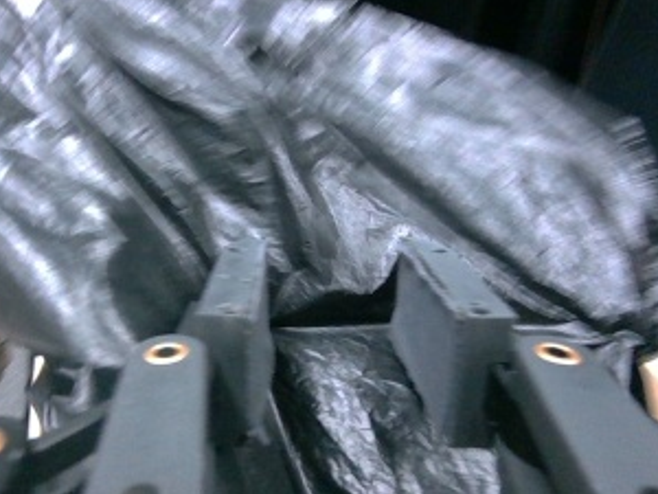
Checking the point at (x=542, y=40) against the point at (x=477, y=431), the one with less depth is the point at (x=477, y=431).
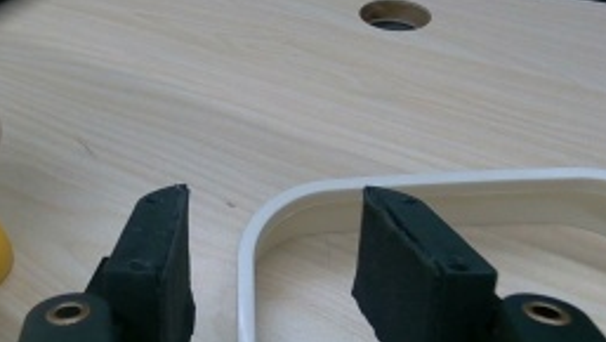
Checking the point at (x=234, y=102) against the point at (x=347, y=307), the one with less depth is the point at (x=347, y=307).
